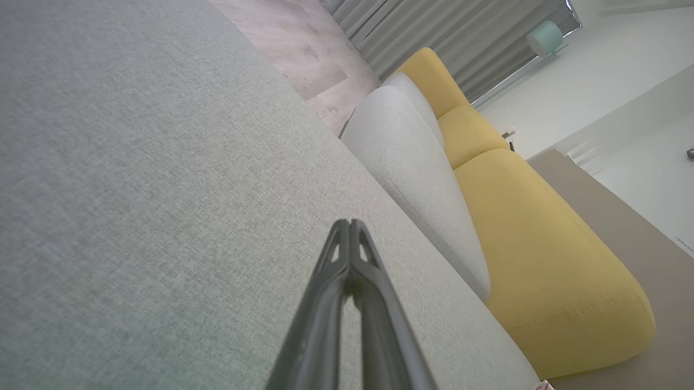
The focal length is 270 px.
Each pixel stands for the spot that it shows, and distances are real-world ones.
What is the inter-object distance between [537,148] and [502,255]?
1214 mm

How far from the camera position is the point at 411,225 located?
0.423 meters

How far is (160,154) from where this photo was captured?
15.0 centimetres

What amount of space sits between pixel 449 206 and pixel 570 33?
136.65 inches

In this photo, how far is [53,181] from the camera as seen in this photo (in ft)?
0.354

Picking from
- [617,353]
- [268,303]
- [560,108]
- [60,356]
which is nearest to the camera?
[60,356]

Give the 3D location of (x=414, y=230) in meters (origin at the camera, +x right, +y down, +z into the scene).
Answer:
(0.105, 0.037, 0.414)

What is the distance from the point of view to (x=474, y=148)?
5.400ft

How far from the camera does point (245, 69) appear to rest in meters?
0.282

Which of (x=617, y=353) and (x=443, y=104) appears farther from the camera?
(x=443, y=104)

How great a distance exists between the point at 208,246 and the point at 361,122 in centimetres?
93.2

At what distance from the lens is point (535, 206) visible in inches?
39.02

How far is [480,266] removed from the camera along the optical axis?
77.4cm

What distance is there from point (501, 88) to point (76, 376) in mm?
3684

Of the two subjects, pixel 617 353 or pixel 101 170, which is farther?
pixel 617 353

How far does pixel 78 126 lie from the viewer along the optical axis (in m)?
0.126

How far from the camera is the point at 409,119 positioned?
1044 millimetres

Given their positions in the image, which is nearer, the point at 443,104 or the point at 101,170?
the point at 101,170

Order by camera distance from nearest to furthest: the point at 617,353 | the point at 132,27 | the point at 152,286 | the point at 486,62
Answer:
1. the point at 152,286
2. the point at 132,27
3. the point at 617,353
4. the point at 486,62

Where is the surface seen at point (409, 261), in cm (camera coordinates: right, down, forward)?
(7.4, 6.6, 31.7)

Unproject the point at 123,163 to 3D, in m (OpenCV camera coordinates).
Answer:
(-0.115, -0.023, 0.133)

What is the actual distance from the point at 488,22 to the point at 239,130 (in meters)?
3.658

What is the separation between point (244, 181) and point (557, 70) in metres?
3.175
